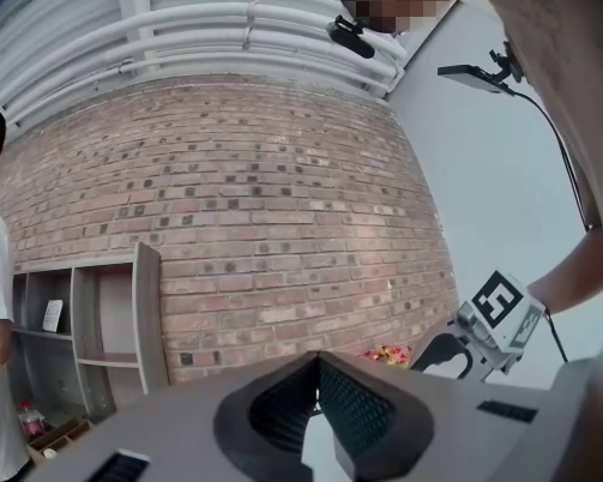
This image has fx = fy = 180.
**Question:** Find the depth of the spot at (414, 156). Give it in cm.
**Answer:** The spot at (414, 156) sits about 111.5 centimeters away.

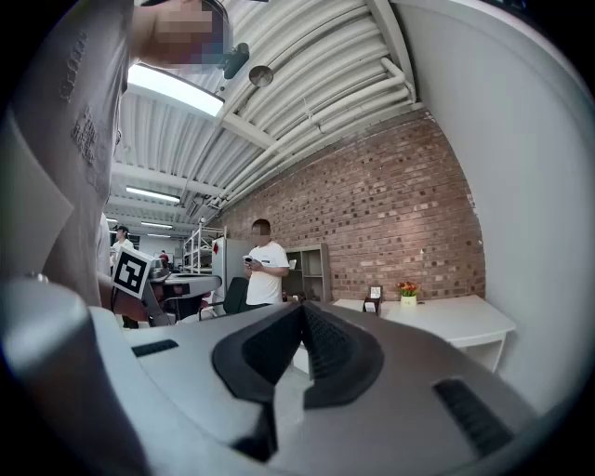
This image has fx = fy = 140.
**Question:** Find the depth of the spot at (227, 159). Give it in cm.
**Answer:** The spot at (227, 159) sits about 220.0 centimeters away.

